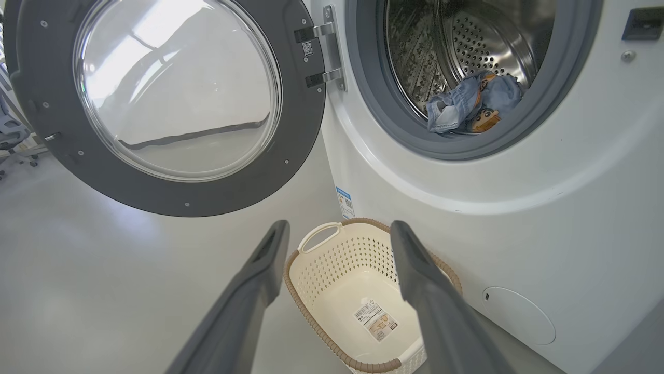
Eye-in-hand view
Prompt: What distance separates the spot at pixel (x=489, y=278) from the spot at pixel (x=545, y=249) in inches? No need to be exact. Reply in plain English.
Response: Roughly 5in.

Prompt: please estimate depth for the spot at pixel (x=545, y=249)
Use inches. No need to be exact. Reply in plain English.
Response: Around 11in.

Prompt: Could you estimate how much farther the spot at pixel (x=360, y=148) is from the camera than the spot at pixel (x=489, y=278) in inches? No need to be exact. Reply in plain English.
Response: Around 5in deeper.

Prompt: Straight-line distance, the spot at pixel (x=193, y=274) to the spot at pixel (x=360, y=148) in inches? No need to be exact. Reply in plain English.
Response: Best guess: 23in.

